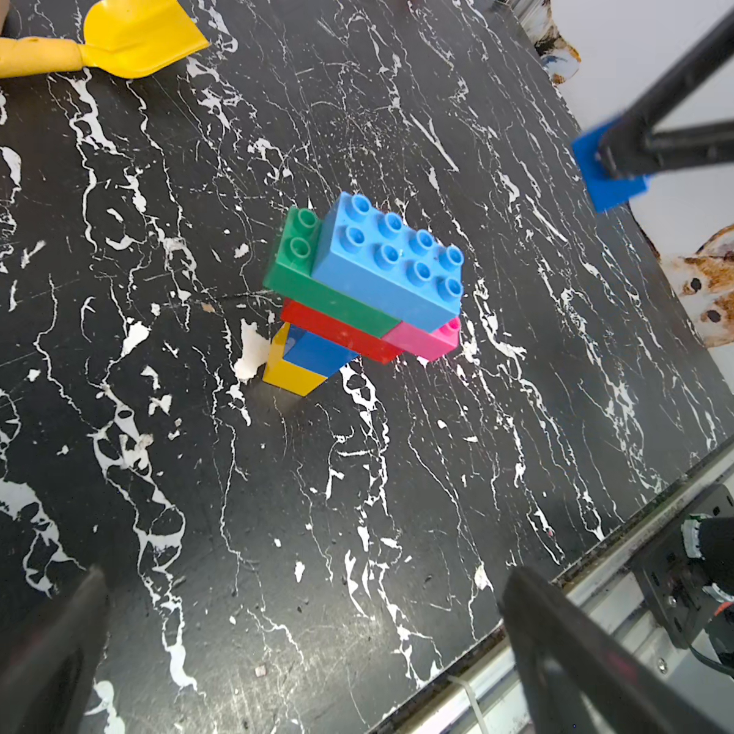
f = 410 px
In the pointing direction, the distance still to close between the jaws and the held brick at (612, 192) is 120 millimetres.
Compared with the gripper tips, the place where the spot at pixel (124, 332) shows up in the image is higher.
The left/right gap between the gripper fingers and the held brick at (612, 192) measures 127 millimetres right.
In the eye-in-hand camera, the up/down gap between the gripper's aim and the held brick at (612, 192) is 68 millimetres up.
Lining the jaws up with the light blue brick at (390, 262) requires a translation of 32 millimetres right and 46 millimetres up.
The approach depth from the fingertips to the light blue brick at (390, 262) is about 99 millimetres.
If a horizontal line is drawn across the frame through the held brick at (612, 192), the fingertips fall below it.
